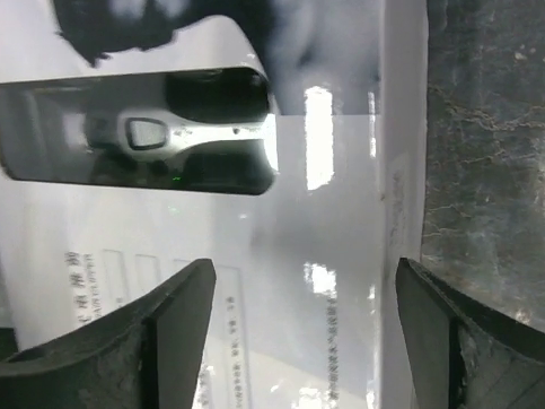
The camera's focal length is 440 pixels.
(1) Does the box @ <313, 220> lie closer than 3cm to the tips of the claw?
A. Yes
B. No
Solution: A
